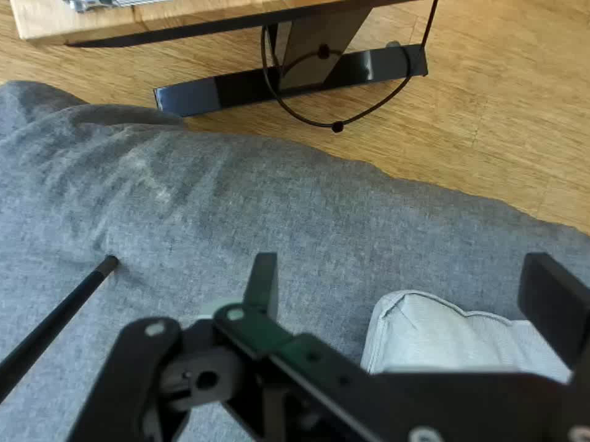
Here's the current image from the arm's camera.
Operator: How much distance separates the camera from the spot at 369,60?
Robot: 1.090 metres.
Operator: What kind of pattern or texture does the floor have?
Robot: It has a wood grain look in a warm yellowish-brown tone.
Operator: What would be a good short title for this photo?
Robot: Gripper above grey fabric
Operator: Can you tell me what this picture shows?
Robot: A dark gripper reaches over a large piece of grey fabric with a pale cushion-like item on it, next to a wooden floor with a dark metal base and a black cable near a wooden surface.
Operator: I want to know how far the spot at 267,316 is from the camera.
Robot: 0.119 metres.
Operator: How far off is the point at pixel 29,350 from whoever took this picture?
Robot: 0.474 metres.
